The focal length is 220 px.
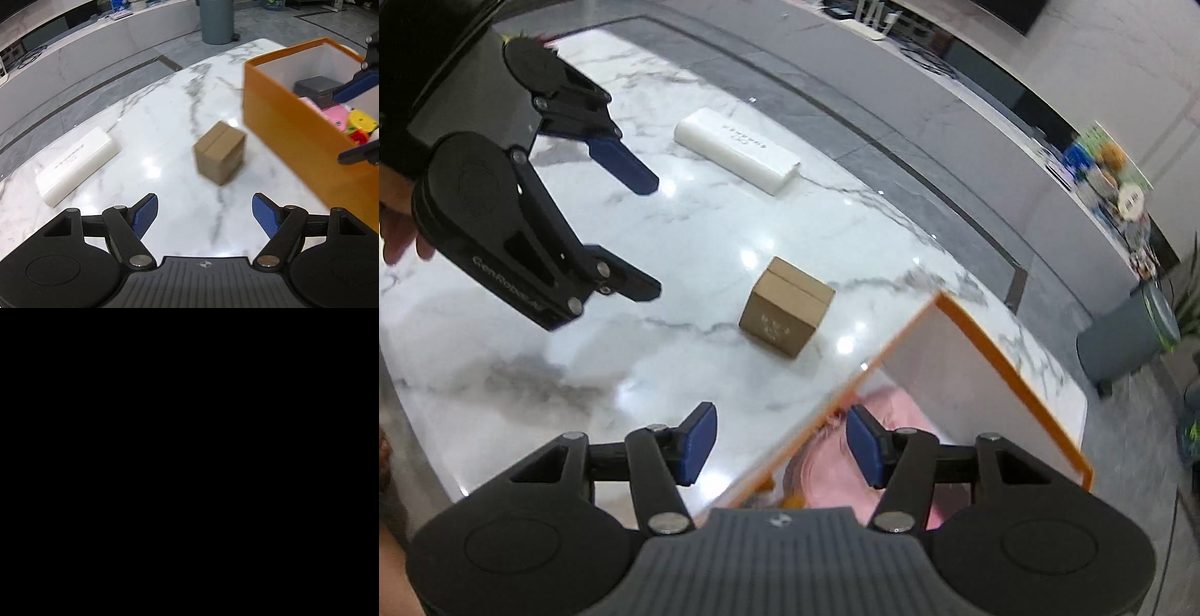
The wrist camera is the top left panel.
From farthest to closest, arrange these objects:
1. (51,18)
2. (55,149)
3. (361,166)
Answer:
(51,18)
(55,149)
(361,166)

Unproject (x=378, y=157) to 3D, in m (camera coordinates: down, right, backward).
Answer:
(0.003, 0.124, -0.105)

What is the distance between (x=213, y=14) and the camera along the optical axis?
1236 millimetres

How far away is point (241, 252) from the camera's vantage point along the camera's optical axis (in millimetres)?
235

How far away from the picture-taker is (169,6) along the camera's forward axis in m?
1.348

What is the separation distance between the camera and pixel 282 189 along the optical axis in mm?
277

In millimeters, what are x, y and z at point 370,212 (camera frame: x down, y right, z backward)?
(68, 197, -174)

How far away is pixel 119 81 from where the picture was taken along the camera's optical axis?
4.131 feet

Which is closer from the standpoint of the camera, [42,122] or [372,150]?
[372,150]

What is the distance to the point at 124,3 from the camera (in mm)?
1327

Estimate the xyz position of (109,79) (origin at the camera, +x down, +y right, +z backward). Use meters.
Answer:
(-0.474, -0.524, -1.292)

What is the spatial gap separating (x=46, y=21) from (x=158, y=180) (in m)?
1.593

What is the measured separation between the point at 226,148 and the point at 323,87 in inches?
8.88

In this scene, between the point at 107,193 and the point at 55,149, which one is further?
the point at 55,149

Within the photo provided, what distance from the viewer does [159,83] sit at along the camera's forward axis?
463mm

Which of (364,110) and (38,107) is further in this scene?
(38,107)

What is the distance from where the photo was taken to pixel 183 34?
1576mm

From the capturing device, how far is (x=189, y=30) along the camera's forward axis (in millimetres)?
1575

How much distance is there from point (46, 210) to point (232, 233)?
0.986ft

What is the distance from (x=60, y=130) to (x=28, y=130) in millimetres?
329

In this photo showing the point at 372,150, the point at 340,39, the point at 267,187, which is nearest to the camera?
the point at 372,150

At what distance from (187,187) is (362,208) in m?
0.230

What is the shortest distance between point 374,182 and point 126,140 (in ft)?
1.197
